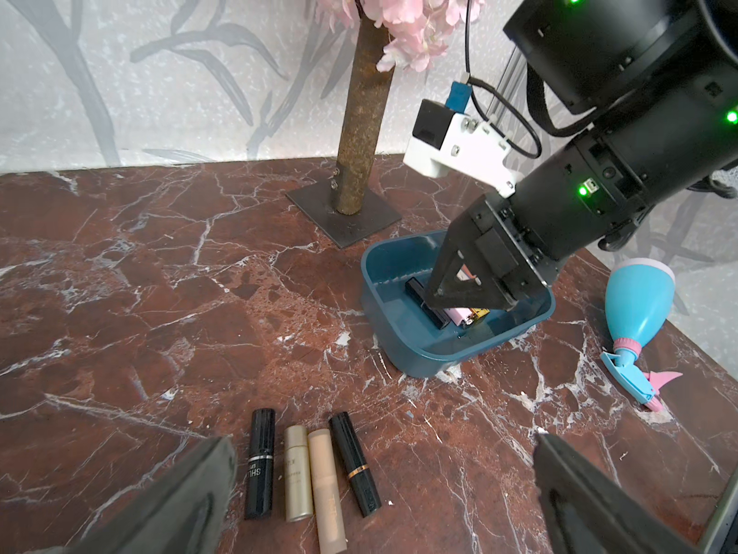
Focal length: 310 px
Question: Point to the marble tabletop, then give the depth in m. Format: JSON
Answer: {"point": [84, 287], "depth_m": 0.340}

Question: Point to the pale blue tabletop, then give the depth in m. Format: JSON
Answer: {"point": null, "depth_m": null}

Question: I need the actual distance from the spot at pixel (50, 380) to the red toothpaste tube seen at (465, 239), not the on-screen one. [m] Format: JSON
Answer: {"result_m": null}

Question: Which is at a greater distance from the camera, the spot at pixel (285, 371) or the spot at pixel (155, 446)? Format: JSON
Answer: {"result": "spot at pixel (285, 371)"}

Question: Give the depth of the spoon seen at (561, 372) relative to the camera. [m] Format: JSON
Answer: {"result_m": null}

